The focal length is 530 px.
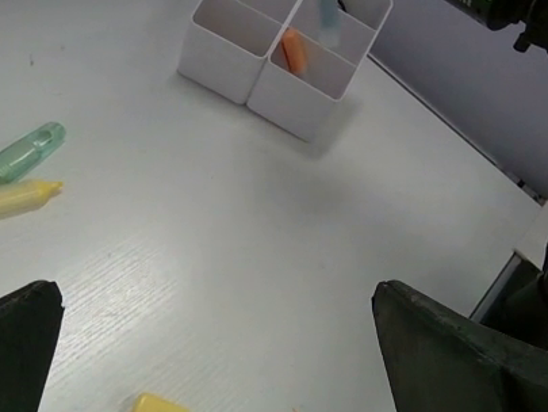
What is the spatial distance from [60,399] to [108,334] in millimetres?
61

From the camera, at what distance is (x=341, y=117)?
2.312 ft

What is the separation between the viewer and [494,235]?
2.230 ft

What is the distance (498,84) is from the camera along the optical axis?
0.789 m

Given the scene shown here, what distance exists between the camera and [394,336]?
13.5 centimetres

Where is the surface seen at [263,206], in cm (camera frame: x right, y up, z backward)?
(-1.2, -0.1, -55.2)

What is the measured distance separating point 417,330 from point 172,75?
0.556 meters

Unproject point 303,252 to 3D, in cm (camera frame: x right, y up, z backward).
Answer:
(2.9, -4.8, -53.7)

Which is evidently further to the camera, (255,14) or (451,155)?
(451,155)

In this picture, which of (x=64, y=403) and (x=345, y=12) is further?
(x=345, y=12)

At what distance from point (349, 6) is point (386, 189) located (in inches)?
8.96

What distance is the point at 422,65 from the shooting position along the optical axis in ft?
2.775

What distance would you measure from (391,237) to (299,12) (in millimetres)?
282

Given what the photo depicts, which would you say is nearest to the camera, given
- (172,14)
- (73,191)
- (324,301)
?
(73,191)

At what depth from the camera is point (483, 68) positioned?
2.599 feet

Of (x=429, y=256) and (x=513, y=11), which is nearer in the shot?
(x=513, y=11)

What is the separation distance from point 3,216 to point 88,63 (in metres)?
0.225

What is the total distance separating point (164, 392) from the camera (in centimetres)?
39.4

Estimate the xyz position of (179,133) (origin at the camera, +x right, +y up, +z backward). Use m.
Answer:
(-0.102, 0.077, -0.568)

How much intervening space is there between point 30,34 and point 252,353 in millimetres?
419

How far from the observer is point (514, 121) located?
0.797m

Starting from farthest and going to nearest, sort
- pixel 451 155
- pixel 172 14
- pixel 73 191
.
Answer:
pixel 451 155, pixel 172 14, pixel 73 191

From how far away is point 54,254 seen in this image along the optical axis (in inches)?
16.77
